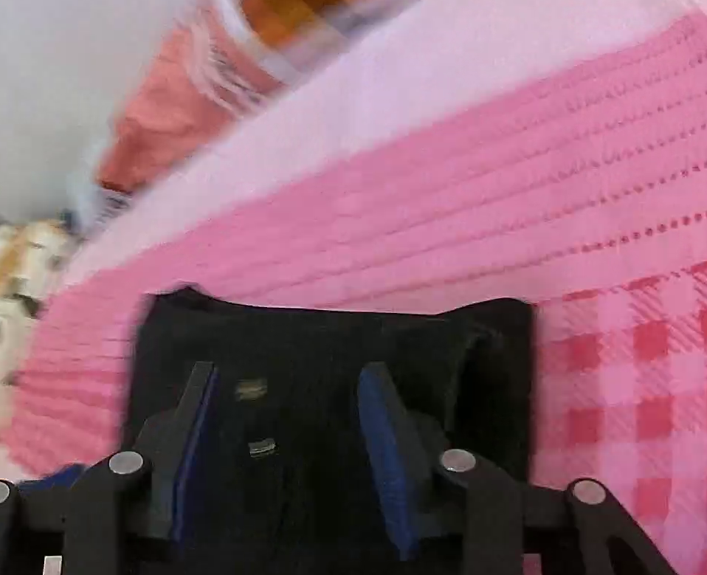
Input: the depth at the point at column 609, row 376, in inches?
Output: Approx. 5.3 inches.
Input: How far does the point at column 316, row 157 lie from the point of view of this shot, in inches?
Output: Approx. 12.5 inches.
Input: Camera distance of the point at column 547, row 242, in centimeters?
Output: Approx. 17.4 centimeters.
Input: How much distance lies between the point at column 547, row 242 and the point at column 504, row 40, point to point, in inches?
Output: Approx. 6.0 inches.
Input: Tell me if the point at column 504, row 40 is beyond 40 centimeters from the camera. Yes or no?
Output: No.
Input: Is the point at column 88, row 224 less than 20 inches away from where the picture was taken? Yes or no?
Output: No.
